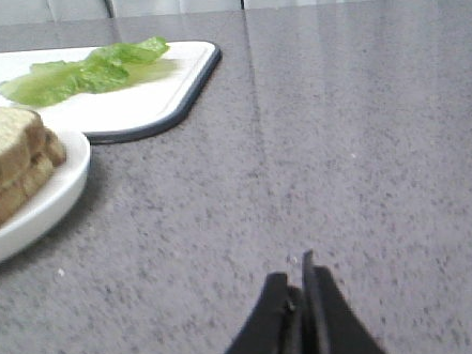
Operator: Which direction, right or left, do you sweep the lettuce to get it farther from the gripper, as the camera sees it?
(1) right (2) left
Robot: 2
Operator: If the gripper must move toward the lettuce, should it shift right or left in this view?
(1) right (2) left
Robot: 2
